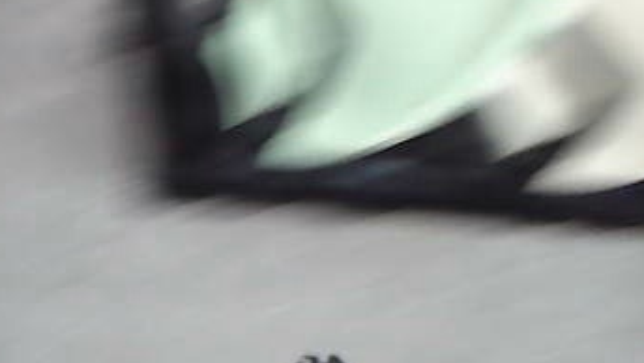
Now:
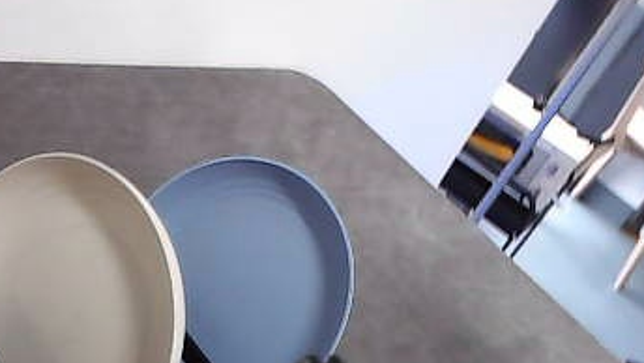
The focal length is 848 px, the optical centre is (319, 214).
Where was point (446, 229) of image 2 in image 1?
out of view
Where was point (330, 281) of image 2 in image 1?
out of view
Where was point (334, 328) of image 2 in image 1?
out of view
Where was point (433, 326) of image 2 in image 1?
out of view
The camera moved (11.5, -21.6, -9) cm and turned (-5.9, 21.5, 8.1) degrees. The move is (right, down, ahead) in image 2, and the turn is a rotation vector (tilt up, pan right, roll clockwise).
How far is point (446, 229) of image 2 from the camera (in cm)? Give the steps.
Match in image 1: out of view, so can't triangulate
Depth by eye ≈ 105.3 cm
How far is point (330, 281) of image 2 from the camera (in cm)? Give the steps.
Match in image 1: out of view, so can't triangulate
Depth by eye ≈ 60.3 cm
